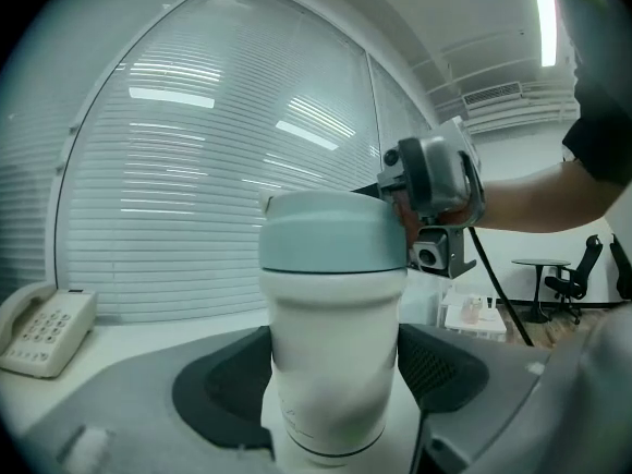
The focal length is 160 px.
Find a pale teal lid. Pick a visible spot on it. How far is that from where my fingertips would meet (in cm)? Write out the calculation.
Where the fingertips would meet: at (342, 324), depth ≈ 11.0 cm
Pale teal lid: at (333, 231), depth ≈ 6.0 cm
Ahead = object depth - fingertip depth = 6.0 - 11.0 = -5.0 cm
Right of the fingertips ≈ -0.7 cm
Down from the fingertips ≈ -6.0 cm
Straight-line distance = √(ahead² + right² + down²) = √((-5.0)² + (-0.7)² + (-6.0)²) = 7.8 cm
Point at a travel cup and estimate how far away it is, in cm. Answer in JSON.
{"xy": [333, 299], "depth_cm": 5.9}
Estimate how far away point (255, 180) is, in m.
0.41
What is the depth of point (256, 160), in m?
0.40
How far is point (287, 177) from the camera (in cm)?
46.5
